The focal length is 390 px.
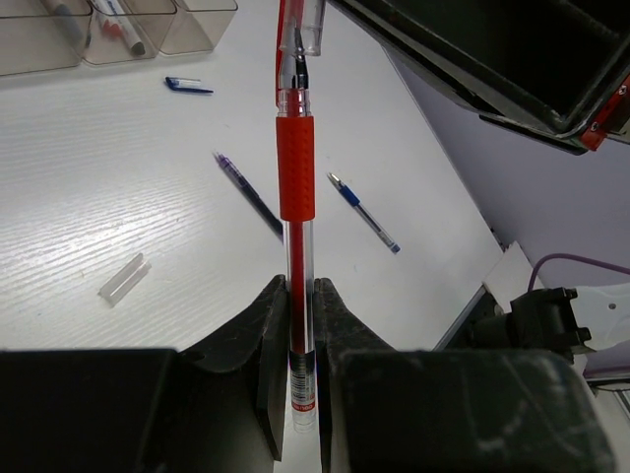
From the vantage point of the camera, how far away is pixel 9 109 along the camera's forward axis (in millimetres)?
289

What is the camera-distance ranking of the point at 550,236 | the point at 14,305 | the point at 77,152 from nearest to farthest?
the point at 14,305, the point at 77,152, the point at 550,236

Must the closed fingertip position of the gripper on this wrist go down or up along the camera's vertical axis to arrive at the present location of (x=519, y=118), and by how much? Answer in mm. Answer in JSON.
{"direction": "up", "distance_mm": 49}

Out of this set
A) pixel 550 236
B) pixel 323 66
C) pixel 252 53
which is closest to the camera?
pixel 252 53

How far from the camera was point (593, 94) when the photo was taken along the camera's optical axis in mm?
95

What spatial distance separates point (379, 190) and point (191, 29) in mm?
300

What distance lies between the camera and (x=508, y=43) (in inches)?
3.69

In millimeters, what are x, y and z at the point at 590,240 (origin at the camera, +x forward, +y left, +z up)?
(667, -477, 2)

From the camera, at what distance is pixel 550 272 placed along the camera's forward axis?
72.4 cm

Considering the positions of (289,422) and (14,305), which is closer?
(14,305)

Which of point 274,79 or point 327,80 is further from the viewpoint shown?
point 327,80

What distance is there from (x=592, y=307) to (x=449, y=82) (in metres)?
0.413

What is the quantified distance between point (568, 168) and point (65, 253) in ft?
2.387

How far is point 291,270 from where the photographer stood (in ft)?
0.383

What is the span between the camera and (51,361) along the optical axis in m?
0.034

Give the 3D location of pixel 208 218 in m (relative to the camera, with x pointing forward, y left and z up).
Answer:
(0.359, 0.102, 0.022)

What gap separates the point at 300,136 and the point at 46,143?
0.288 m

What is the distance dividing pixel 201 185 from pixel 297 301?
27.8cm

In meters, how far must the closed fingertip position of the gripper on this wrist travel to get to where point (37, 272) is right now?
0.218

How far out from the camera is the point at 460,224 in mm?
647

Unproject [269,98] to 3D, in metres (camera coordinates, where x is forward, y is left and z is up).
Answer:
(0.472, 0.060, 0.177)

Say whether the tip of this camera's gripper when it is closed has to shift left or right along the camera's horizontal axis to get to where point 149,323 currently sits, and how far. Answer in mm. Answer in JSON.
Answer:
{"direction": "left", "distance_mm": 123}

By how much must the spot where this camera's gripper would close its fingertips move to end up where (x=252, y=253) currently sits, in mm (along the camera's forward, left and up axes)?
(225, 57, 5)

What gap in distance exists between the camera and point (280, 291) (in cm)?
12.4

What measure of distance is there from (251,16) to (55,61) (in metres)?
0.281

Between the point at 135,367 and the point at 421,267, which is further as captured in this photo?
the point at 421,267

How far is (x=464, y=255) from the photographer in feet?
2.031
